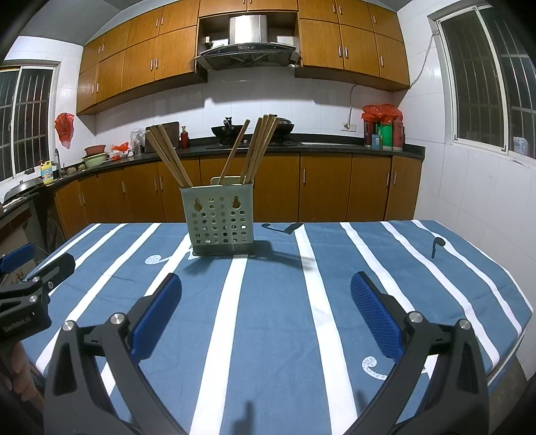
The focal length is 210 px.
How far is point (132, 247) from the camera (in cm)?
41.8
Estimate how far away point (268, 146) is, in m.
1.502
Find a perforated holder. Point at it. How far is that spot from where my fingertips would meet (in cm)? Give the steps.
Where the fingertips would meet: at (268, 274), depth ≈ 12.9 cm
Perforated holder: at (218, 212), depth ≈ 37.2 cm
Ahead = object depth - fingertip depth = 37.2 - 12.9 = 24.3 cm
Right of the fingertips ≈ -8.9 cm
Down from the fingertips ≈ -4.7 cm
Straight-line distance = √(ahead² + right² + down²) = √(24.3² + (-8.9)² + (-4.7)²) = 26.3 cm
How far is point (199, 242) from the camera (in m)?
0.397
